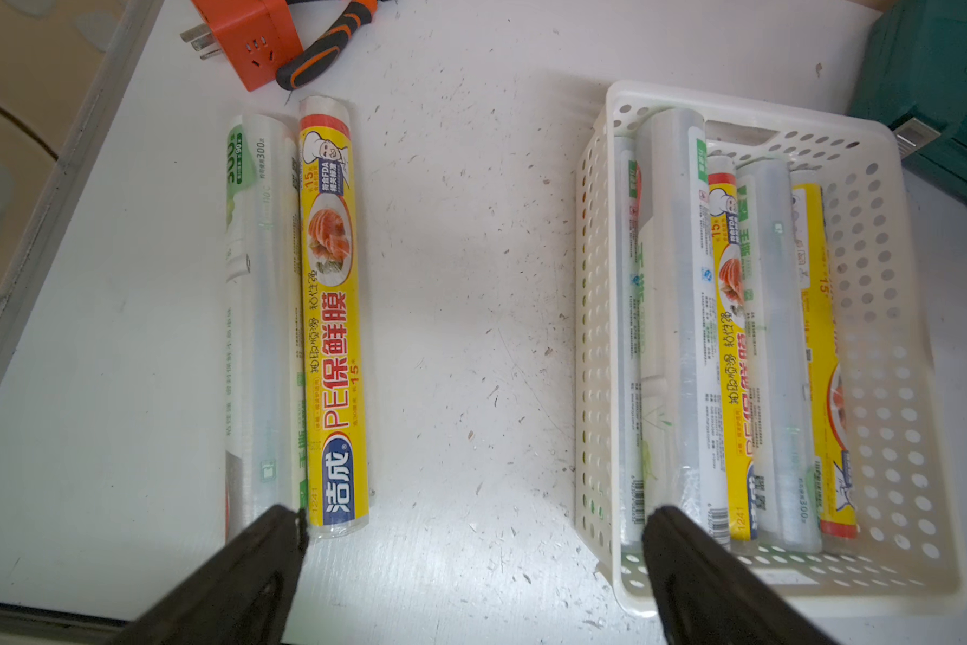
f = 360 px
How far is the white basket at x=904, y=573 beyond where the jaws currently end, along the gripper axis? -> 9.1 cm.
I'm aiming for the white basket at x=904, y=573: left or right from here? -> Right.
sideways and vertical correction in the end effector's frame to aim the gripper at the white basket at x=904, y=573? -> Right: 30.7 cm, down: 18.1 cm.
